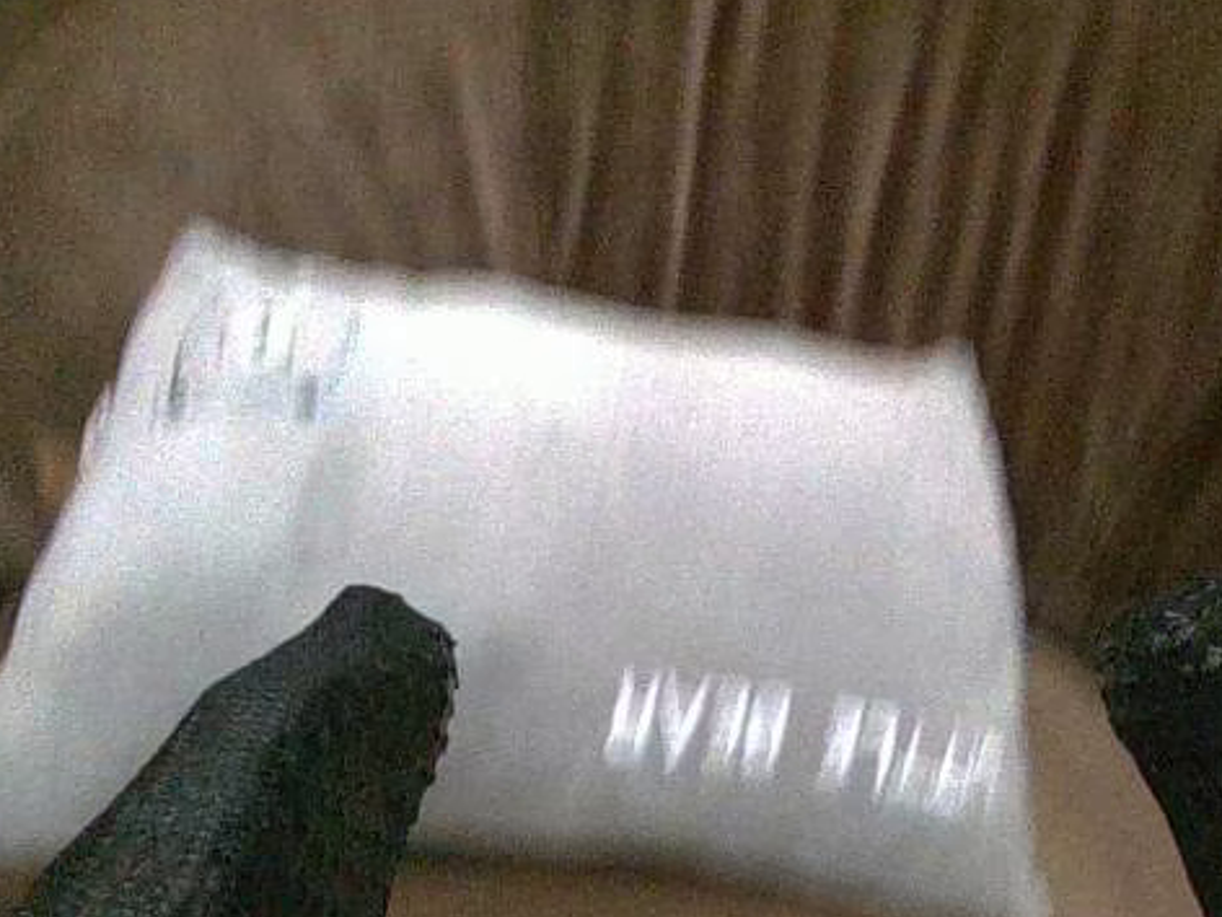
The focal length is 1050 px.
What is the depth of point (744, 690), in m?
0.375
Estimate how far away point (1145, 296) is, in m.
0.492
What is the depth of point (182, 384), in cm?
41.1
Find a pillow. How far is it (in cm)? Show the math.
Position in the image: (710, 550)
Endpoints: (51, 543), (1021, 624)
Apparent size = sqrt((1021 - 51)^2 + (624 - 543)^2) = 973 px
Actual size: about 37.5 cm
Depth = focal length * actual size / apparent size = 1050 * 37.5 / 973 = 40.5 cm
